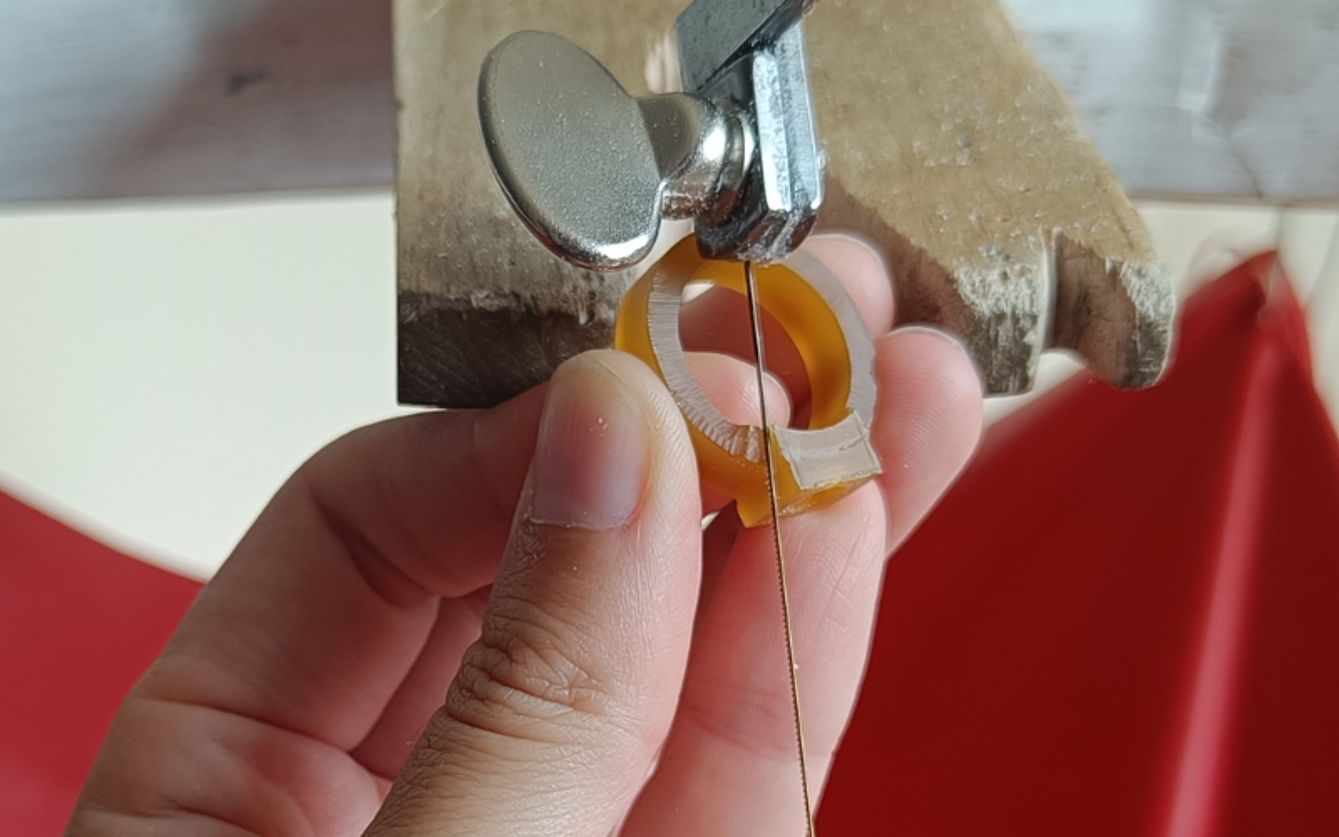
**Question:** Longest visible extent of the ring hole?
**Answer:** ~0.019 meters

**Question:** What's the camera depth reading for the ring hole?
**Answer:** ~0.165 meters

